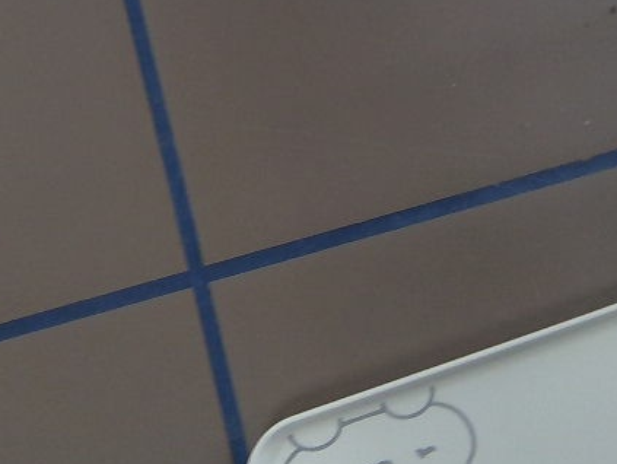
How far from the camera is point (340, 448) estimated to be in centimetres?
38.6

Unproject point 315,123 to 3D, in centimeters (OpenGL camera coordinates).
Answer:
(0.4, 6.5, -40.1)

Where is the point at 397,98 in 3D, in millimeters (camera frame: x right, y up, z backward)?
(53, 80, -402)

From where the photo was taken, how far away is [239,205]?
1.308 ft

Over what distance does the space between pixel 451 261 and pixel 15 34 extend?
294 mm

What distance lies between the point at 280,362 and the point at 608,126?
0.238 metres

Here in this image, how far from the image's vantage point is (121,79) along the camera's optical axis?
0.403 meters

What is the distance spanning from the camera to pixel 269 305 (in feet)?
1.295

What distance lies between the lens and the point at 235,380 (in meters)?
0.392

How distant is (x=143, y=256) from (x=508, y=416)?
227 millimetres

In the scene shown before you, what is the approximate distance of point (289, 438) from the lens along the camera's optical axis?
38.6cm

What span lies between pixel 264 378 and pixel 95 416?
0.325 ft

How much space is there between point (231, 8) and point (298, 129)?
0.085m

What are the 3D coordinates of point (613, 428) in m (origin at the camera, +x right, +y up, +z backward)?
(0.172, -0.110, -0.387)

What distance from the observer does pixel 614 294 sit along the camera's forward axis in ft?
1.291

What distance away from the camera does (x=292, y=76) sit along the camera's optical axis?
40.3cm

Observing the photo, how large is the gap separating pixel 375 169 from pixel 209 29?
131 mm

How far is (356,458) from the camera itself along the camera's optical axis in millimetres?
385
